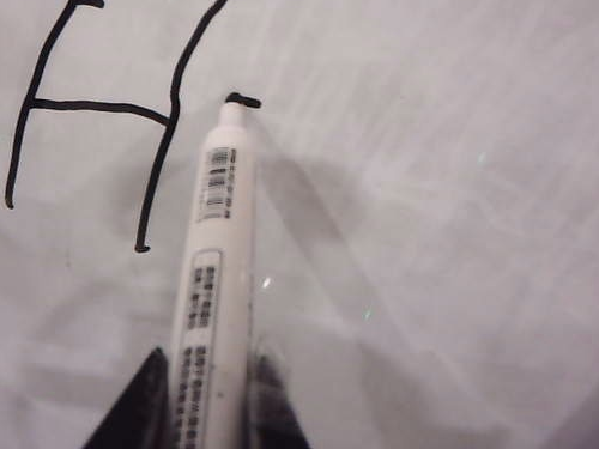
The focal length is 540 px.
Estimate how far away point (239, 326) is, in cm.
10.0
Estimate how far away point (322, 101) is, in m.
0.159
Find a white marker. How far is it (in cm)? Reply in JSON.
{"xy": [213, 310], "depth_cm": 10.0}
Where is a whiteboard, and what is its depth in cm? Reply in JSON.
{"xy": [427, 29], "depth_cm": 14.6}
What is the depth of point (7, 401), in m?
0.239
